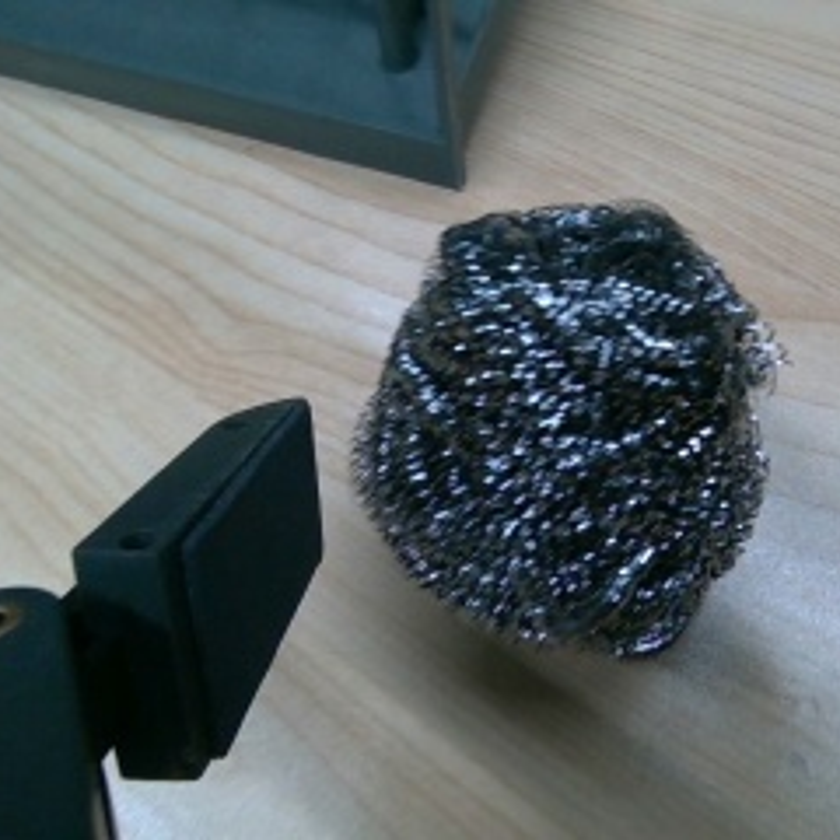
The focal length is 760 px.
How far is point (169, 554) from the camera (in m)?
0.064
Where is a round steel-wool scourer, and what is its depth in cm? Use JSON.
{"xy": [565, 463], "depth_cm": 9.1}
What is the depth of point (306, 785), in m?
0.122
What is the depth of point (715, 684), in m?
0.127
